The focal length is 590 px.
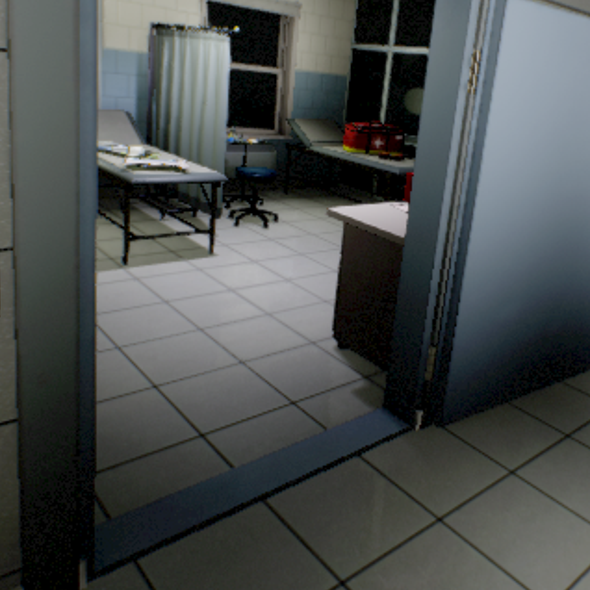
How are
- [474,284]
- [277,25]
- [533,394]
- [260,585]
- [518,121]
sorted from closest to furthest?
[260,585]
[518,121]
[474,284]
[533,394]
[277,25]

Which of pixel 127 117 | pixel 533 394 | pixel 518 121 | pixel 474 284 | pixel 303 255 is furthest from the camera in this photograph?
pixel 127 117

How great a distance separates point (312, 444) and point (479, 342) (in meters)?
0.93

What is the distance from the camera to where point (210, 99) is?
548cm

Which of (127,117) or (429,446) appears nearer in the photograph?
(429,446)

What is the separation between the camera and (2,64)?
4.80 ft

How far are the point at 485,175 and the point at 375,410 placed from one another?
1316 mm

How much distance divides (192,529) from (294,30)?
21.6 ft

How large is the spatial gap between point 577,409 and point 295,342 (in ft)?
5.59

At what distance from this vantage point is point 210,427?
2.95 meters

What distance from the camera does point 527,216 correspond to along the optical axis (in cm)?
276

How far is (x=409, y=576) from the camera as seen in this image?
7.13ft

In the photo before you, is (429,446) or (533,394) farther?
(533,394)

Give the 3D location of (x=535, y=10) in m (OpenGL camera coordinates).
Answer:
(1.04, 1.23, -2.31)

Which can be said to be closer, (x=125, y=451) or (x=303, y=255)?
(x=125, y=451)

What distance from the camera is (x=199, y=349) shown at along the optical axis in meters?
3.66

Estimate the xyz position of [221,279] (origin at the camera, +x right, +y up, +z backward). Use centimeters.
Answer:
(-53, 15, -476)

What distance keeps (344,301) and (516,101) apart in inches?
64.0

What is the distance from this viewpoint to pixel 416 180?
2655mm

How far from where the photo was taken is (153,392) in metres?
3.21

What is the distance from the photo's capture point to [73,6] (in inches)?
57.7

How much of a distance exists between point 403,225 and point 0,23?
2.24 meters

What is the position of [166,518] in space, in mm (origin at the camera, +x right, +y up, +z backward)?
(-439, -788, -2374)
